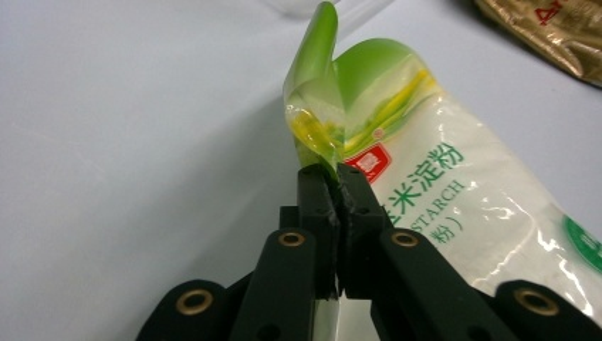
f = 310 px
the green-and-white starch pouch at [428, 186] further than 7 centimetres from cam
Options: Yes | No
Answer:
Yes
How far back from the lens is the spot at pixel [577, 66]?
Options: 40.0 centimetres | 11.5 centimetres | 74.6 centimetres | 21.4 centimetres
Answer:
21.4 centimetres
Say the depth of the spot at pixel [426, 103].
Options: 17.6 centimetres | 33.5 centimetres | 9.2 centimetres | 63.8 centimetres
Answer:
17.6 centimetres
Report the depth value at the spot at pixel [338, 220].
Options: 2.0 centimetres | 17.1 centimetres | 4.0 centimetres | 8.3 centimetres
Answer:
8.3 centimetres
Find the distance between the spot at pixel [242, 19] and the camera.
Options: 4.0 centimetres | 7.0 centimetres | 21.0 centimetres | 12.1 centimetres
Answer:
21.0 centimetres
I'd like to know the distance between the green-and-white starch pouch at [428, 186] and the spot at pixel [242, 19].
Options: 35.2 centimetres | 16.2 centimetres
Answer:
16.2 centimetres
